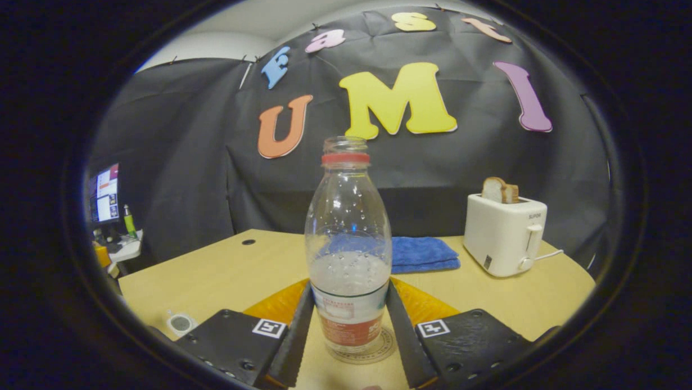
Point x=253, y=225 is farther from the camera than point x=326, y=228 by 27.4 inches.
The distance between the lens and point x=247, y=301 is 9.5 inches.
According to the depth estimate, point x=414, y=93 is 17.7 inches from the camera.
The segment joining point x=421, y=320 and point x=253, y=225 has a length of 34.5 inches.
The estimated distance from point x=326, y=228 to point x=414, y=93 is 21.7 inches.
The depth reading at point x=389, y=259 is 4.1 inches.
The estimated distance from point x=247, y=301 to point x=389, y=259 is 11.7 inches.
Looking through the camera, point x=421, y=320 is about 2.6 inches away.
